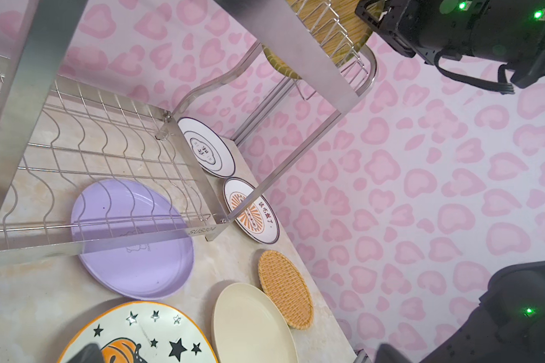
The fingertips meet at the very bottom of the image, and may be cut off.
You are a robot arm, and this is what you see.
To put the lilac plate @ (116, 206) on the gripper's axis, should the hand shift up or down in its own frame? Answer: The gripper should go down.
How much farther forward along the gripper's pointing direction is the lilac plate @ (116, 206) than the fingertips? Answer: The lilac plate @ (116, 206): 32.7cm.
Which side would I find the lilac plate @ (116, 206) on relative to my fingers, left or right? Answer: I'd say left.
